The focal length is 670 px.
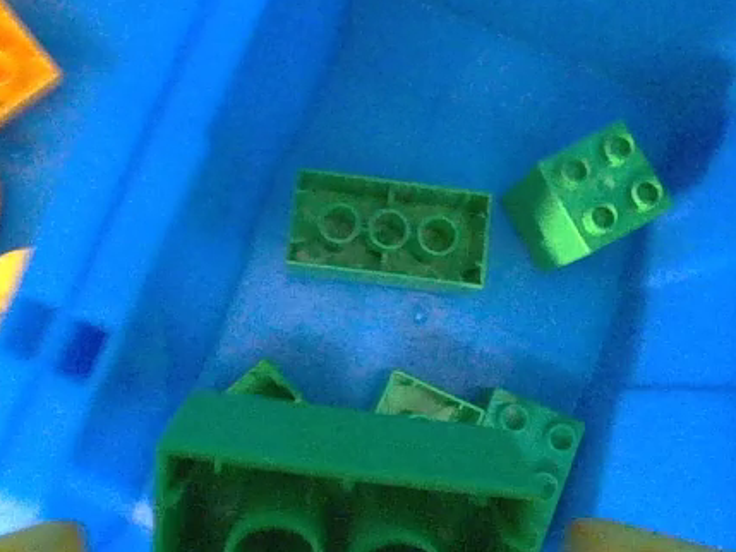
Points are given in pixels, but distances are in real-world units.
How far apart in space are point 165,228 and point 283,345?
10.9 cm

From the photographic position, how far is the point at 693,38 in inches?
8.27

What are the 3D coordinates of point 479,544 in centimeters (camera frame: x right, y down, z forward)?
(1.6, 3.9, 9.7)

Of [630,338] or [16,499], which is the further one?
[630,338]

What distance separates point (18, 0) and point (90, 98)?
1.78 inches

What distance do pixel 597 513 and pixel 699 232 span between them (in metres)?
0.091

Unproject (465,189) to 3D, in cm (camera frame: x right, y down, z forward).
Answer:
(3.4, -3.1, 24.3)

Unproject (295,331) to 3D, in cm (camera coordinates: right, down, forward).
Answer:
(-2.5, 1.9, 22.8)

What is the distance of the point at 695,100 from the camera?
0.759ft

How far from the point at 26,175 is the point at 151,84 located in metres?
0.124

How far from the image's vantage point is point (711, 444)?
0.566 ft

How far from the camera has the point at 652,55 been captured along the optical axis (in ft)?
0.731

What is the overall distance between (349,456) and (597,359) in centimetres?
17.1

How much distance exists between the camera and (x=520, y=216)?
0.770 ft

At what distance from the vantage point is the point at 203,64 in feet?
0.424

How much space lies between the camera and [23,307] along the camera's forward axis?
11.8 cm

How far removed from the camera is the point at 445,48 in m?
0.245

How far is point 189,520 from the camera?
3.83 inches

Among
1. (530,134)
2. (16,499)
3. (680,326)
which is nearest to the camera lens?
(16,499)

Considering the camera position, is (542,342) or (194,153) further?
(542,342)

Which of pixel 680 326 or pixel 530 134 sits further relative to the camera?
pixel 530 134

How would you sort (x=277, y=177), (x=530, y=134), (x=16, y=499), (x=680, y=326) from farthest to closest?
1. (x=530, y=134)
2. (x=277, y=177)
3. (x=680, y=326)
4. (x=16, y=499)
